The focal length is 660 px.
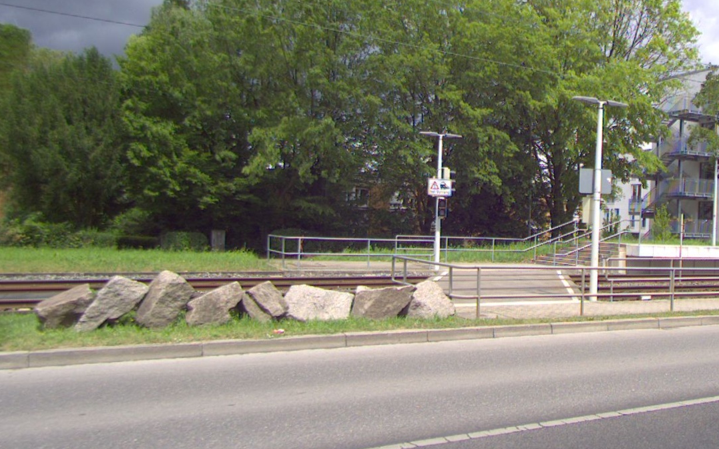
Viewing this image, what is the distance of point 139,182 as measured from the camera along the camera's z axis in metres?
30.7

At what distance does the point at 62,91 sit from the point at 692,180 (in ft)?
143

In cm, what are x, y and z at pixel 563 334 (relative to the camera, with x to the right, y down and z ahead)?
(285, 148, 888)

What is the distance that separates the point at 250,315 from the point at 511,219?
3024 cm

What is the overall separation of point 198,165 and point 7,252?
13419 mm

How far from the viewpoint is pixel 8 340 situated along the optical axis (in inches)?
292

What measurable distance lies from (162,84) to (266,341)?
24.6 meters

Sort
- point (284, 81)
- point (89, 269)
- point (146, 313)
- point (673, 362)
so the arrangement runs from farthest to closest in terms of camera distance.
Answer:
1. point (284, 81)
2. point (89, 269)
3. point (146, 313)
4. point (673, 362)

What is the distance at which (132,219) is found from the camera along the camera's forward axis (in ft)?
152

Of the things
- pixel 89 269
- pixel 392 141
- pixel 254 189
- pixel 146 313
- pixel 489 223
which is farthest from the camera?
pixel 489 223

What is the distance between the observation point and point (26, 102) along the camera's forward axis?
92.0 ft

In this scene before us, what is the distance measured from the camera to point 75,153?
27979mm

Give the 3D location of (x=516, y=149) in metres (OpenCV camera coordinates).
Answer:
(8.56, -3.92, 34.95)

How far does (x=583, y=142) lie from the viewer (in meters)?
33.7

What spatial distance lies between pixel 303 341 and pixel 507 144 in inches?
1014

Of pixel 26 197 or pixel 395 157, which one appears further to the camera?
pixel 26 197

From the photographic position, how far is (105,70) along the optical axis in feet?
99.1

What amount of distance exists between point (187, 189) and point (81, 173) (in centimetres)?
413

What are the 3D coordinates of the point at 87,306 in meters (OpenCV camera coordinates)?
(-3.03, 0.90, 8.04)

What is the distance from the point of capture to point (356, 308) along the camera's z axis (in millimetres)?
9081

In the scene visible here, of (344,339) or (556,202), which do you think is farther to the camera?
(556,202)

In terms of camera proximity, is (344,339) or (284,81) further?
(284,81)

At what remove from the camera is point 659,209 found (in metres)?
43.7
